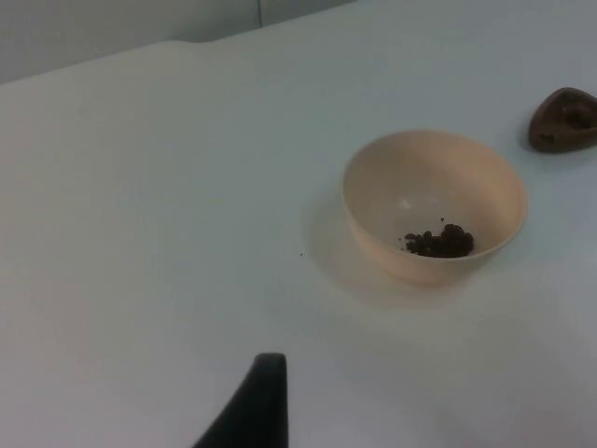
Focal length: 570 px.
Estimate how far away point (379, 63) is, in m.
0.697
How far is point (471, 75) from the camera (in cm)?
67.8
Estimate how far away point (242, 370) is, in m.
0.433
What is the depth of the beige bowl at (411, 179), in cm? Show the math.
Actual span ≈ 14.0 cm
Opposite edges: (363, 248), (494, 152)
Apparent span = √((494 - 363)² + (248 - 152)²) = 162 px
Depth = focal length × actual span / apparent span = 570 × 14.0 / 162 = 49.3 cm
